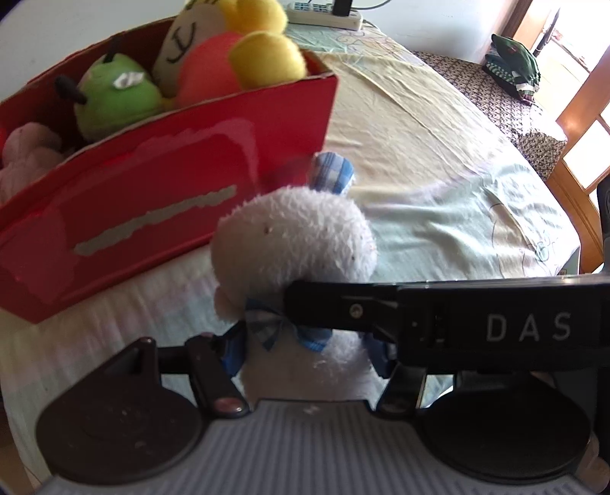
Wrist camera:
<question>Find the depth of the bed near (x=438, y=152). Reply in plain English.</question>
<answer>In this image, the depth of the bed near (x=438, y=152) is roughly 0.312 metres.</answer>
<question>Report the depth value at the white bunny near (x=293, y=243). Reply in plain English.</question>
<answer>In camera coordinates, the white bunny near (x=293, y=243) has a depth of 0.108 metres.</answer>
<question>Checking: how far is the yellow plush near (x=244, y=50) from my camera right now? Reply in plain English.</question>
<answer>Measured from the camera, the yellow plush near (x=244, y=50) is 0.108 metres away.</answer>
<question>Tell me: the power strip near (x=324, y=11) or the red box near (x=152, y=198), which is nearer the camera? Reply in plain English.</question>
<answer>Looking at the power strip near (x=324, y=11) and the red box near (x=152, y=198), the camera sits closer to the red box.</answer>
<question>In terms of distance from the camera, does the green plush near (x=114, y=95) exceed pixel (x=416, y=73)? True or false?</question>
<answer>false</answer>
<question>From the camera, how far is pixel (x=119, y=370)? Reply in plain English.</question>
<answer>Pixel (x=119, y=370) appears at a camera distance of 0.072 metres.</answer>
